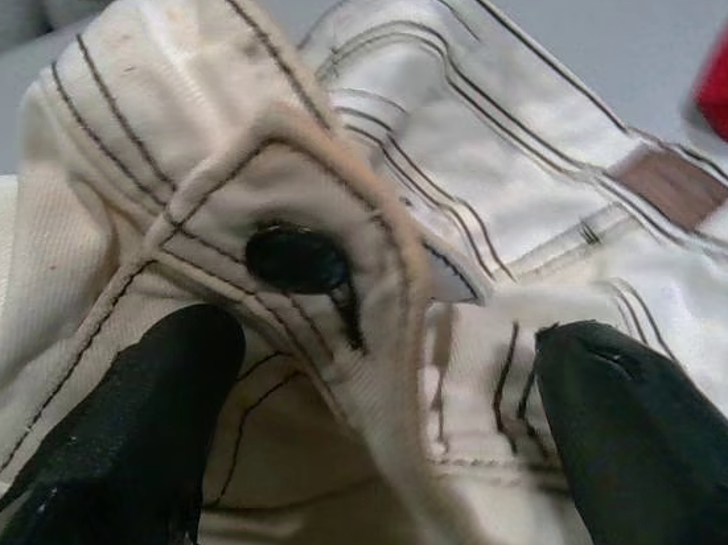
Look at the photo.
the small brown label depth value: 7.6 inches
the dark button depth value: 3.1 inches
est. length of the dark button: 0.6 inches
